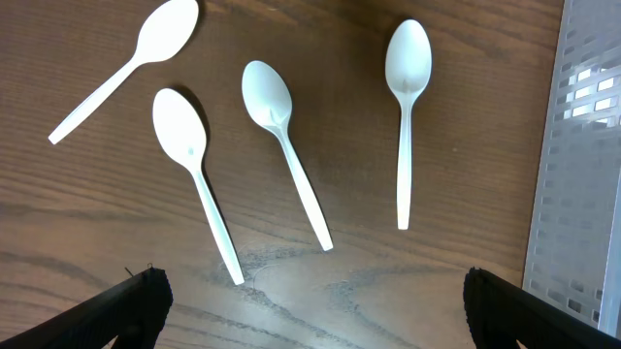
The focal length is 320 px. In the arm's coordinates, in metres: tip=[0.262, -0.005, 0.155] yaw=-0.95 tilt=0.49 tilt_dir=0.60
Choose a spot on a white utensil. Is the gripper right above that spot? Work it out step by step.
White utensil: at (169, 24)
Spot straight below the gripper: (308, 222)
Error right in the image: about -0.116 m
Error up in the image: about 0.159 m
Image right, in the arm's axes = (cos(yaw), sin(yaw)) = (cos(-0.95), sin(-0.95)) = (0.582, -0.813)
Image up, in the arm's axes = (-sin(yaw), cos(yaw)) = (0.813, 0.582)
Move = error right * image right + error up * image up = -0.116 * (0.582, -0.813) + 0.159 * (0.813, 0.582) = (0.062, 0.187) m
Goal = tip + move = (0.262, -0.005) + (0.062, 0.187) = (0.324, 0.182) m
Distance to move = sqrt(0.062^2 + 0.187^2) = 0.197 m
Lined up (within 0.02 m)? 0.197 >= 0.02, so no
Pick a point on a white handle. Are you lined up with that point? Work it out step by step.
White handle: at (214, 218)
Spot straight below the gripper: (308, 222)
Error right in the image: about -0.078 m
Error up in the image: about 0.002 m
Image right, in the arm's axes = (cos(yaw), sin(yaw)) = (cos(-0.95), sin(-0.95)) = (0.582, -0.813)
Image up, in the arm's axes = (-sin(yaw), cos(yaw)) = (0.813, 0.582)
Move = error right * image right + error up * image up = -0.078 * (0.582, -0.813) + 0.002 * (0.813, 0.582) = (-0.044, 0.065) m
Goal = tip + move = (0.262, -0.005) + (-0.044, 0.065) = (0.218, 0.060) m
Distance to move = sqrt((-0.044)^2 + 0.065^2) = 0.078 m
Lined up (within 0.02 m)? 0.078 >= 0.02, so no
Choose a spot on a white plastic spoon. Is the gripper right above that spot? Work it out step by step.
White plastic spoon: at (408, 54)
Spot straight below the gripper: (308, 222)
Error right in the image: about 0.078 m
Error up in the image: about 0.137 m
Image right, in the arm's axes = (cos(yaw), sin(yaw)) = (cos(-0.95), sin(-0.95)) = (0.582, -0.813)
Image up, in the arm's axes = (-sin(yaw), cos(yaw)) = (0.813, 0.582)
Move = error right * image right + error up * image up = 0.078 * (0.582, -0.813) + 0.137 * (0.813, 0.582) = (0.157, 0.016) m
Goal = tip + move = (0.262, -0.005) + (0.157, 0.016) = (0.419, 0.011) m
Distance to move = sqrt(0.157^2 + 0.016^2) = 0.158 m
Lined up (within 0.02 m)? 0.158 >= 0.02, so no
